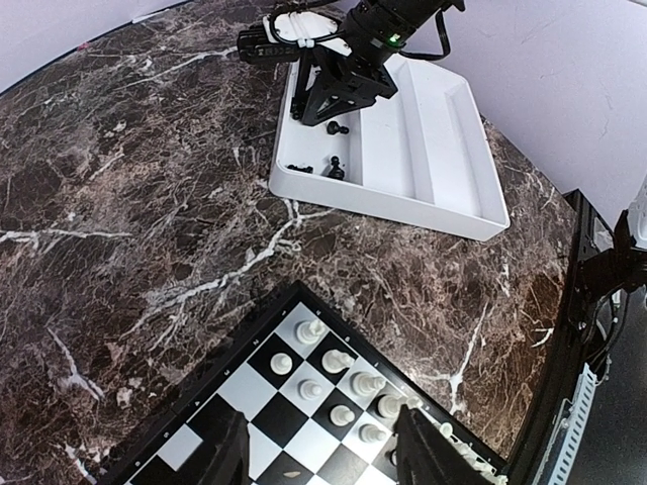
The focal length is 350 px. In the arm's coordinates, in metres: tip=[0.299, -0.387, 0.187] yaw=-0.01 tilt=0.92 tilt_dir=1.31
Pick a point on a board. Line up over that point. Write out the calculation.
Board: at (297, 449)
Going straight down, the gripper lands at: (253, 414)
Offset right in the image ≈ 0.032 m
Offset up in the image ≈ -0.026 m
Image right, in the arm's axes = (cos(yaw), sin(yaw)) = (cos(-0.01), sin(-0.01)) = (1.000, -0.010)
Image up, in the arm's axes = (-sin(yaw), cos(yaw)) = (0.010, 1.000)
Move = offset right · image right + offset up · image up = 0.032 · (1.000, -0.010) + (-0.026) · (0.010, 1.000) = (0.032, -0.026) m
New position = tip + move = (0.299, -0.387) + (0.032, -0.026) = (0.331, -0.413) m
Length of the move = √(0.032² + (-0.026)²) = 0.041 m
Already lined up (within 0.02 m)? 0.041 ≥ 0.02, so no
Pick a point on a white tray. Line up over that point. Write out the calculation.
White tray: at (414, 156)
Going straight down, the gripper lands at: (253, 414)
Offset right in the image ≈ 0.170 m
Offset up in the image ≈ 0.275 m
Image right, in the arm's axes = (cos(yaw), sin(yaw)) = (cos(-0.01), sin(-0.01)) = (1.000, -0.010)
Image up, in the arm's axes = (-sin(yaw), cos(yaw)) = (0.010, 1.000)
Move = offset right · image right + offset up · image up = 0.170 · (1.000, -0.010) + 0.275 · (0.010, 1.000) = (0.173, 0.273) m
New position = tip + move = (0.299, -0.387) + (0.173, 0.273) = (0.472, -0.114) m
Length of the move = √(0.173² + 0.273²) = 0.323 m
Already lined up (within 0.02 m)? 0.323 ≥ 0.02, so no
